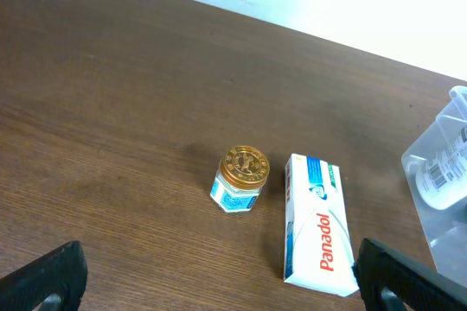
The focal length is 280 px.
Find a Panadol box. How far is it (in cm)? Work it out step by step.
Location: (318, 225)
Opposite edges: (286, 224), (347, 226)
Apparent size = √((347 - 286)² + (226 - 224)²) = 61 px
Physical size ≈ 5.1 cm
Distance from the camera = focal length × physical size / apparent size = 280 × 5.1 / 61 = 23.4 cm
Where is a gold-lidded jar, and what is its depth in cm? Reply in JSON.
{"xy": [240, 178], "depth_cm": 21.7}
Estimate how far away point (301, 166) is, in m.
0.271
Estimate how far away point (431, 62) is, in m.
0.562
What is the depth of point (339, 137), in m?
0.359
